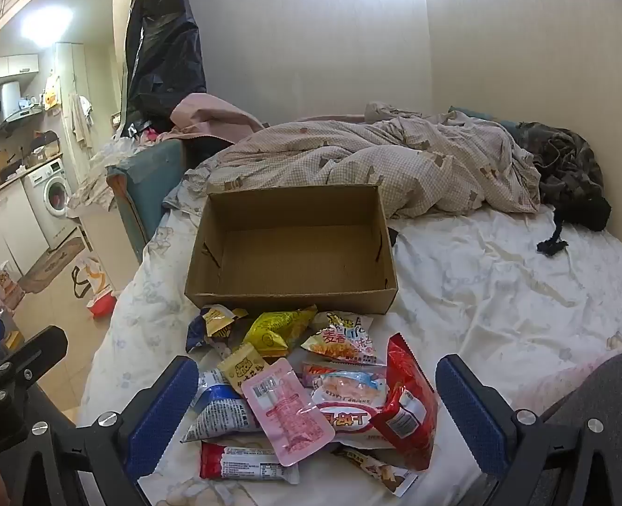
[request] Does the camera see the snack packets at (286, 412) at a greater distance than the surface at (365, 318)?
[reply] no
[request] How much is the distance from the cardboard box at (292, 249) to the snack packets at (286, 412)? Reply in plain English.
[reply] A string stretched from the cardboard box at (292, 249) to the snack packets at (286, 412) would measure 30.6 centimetres.
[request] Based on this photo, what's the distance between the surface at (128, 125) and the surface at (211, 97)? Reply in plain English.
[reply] The direct distance between the surface at (128, 125) and the surface at (211, 97) works out to 40.4 centimetres.
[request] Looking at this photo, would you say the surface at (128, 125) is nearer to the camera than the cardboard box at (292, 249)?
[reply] no
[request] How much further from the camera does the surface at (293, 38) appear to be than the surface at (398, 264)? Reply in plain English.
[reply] The depth of the surface at (293, 38) exceeds that of the surface at (398, 264) by 93.6 centimetres.
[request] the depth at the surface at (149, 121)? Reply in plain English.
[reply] The distance from the camera to the surface at (149, 121) is 102.0 centimetres.
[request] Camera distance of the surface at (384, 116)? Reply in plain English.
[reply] The depth at the surface at (384, 116) is 135.3 centimetres.
